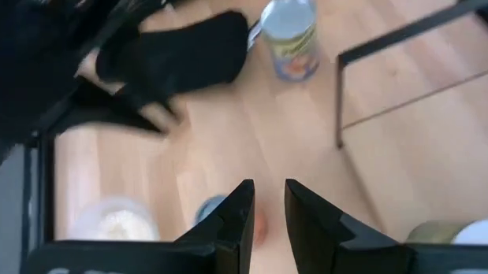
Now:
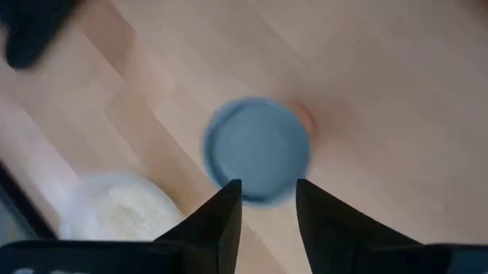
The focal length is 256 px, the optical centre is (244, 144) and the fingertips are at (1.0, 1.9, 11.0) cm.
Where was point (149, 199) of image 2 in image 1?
[143, 227]
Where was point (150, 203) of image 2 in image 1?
[142, 230]
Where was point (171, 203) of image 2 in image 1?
[157, 235]
